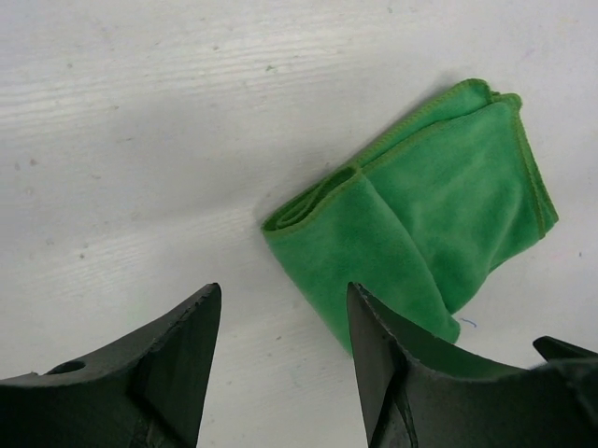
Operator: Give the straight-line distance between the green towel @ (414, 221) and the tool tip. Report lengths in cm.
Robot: 14.0
